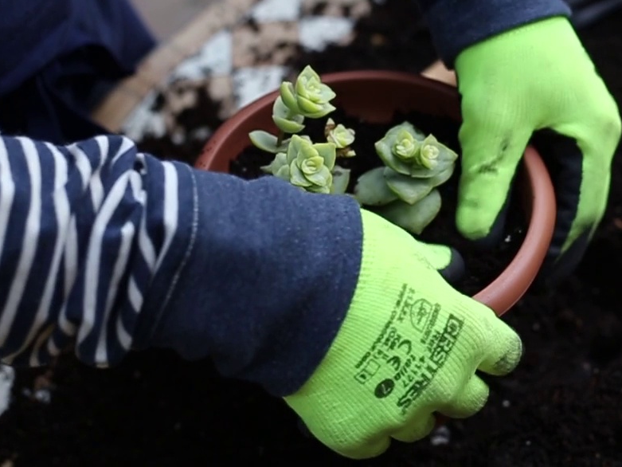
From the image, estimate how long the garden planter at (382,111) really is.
It's about 19.8 centimetres long.
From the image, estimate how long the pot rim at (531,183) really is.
It's about 19.3 centimetres long.
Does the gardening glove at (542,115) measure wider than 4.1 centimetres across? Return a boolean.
True
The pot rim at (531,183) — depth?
Its depth is about 79.9 centimetres.
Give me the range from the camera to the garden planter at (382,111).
The depth is 88.4 centimetres.
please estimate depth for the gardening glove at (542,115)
Roughly 80.2 centimetres from the viewpoint.
